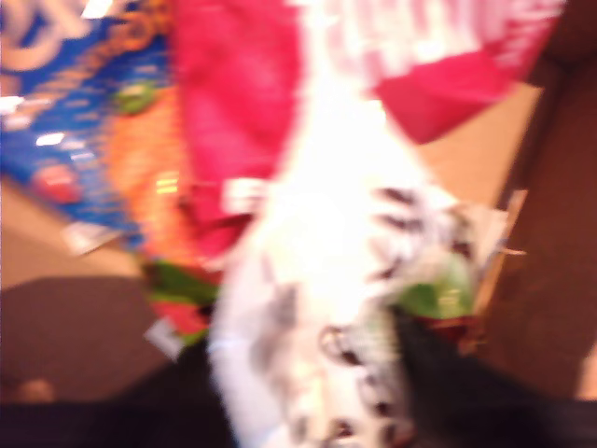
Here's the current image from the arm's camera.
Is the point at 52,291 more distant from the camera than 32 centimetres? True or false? False.
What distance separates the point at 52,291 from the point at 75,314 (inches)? 0.4 inches.
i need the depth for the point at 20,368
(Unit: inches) 6.0 inches.
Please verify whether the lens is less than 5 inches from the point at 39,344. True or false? False.
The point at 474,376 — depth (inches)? 3.4 inches.
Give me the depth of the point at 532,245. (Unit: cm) 15.3 centimetres.
